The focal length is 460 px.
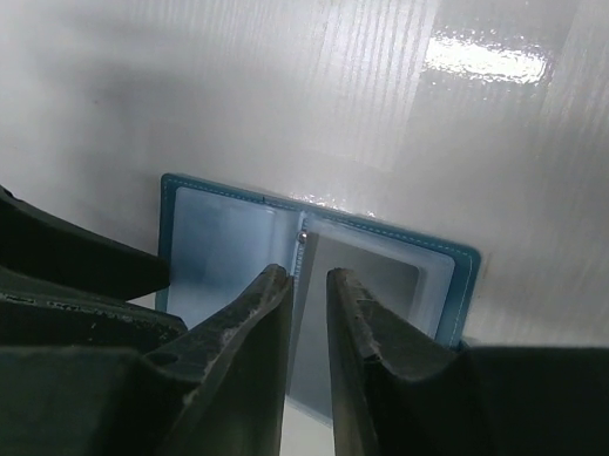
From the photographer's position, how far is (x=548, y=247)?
0.182 meters

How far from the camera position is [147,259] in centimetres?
23.7

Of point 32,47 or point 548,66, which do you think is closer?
point 548,66

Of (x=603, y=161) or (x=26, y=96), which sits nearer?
(x=603, y=161)

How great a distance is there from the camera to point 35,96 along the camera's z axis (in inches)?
10.59

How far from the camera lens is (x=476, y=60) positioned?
0.581 ft

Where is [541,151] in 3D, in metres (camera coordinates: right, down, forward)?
(0.092, -0.030, 0.175)

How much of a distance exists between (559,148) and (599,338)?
0.078m

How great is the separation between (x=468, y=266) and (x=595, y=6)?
0.108m

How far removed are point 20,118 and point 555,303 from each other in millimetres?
304

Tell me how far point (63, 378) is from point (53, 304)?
143mm

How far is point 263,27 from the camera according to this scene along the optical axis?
0.208m

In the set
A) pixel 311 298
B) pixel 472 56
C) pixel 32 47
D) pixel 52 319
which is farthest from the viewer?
pixel 32 47

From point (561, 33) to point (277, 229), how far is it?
144 mm

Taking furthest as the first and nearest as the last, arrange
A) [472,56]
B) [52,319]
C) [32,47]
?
1. [32,47]
2. [472,56]
3. [52,319]

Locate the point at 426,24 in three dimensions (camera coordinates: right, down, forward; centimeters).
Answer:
(4.9, -8.2, 18.1)

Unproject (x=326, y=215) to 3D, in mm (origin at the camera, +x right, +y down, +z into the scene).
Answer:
(10, -6, 215)

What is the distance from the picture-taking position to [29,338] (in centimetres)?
15.4

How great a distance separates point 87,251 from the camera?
0.722 ft

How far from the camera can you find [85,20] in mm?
245

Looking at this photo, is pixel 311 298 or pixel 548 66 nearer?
pixel 548 66

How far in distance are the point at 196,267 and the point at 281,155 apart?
7.9 cm

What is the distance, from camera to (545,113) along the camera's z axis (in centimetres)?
17.2
